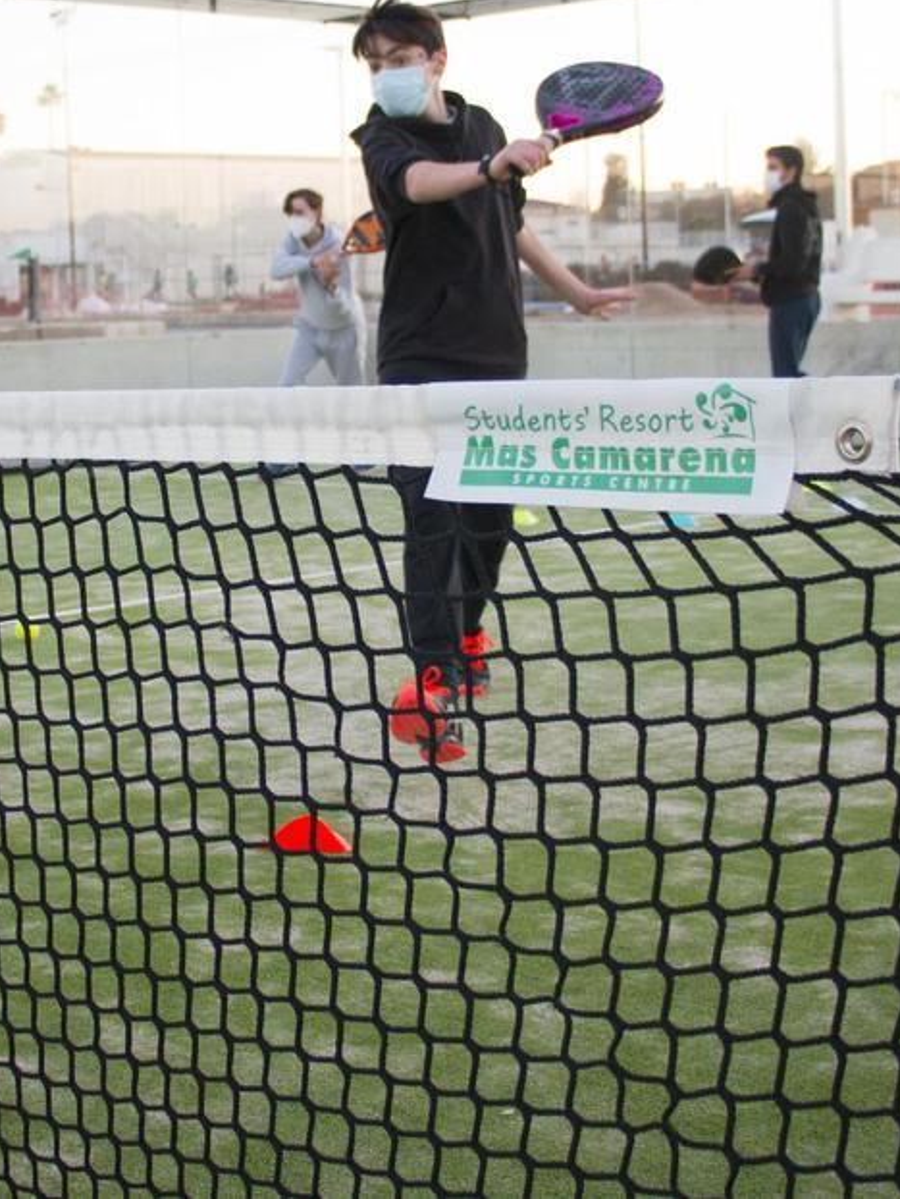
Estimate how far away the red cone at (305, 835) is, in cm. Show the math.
Edges: (270, 836), (350, 844)
True size ≈ 15.0 cm
Apparent size = √((350 - 270)² + (844 - 836)²) = 80 px
Focal length ≈ 2110 px
Depth = focal length · true size / apparent size = 2110 · 15.0 / 80 = 395.6 cm
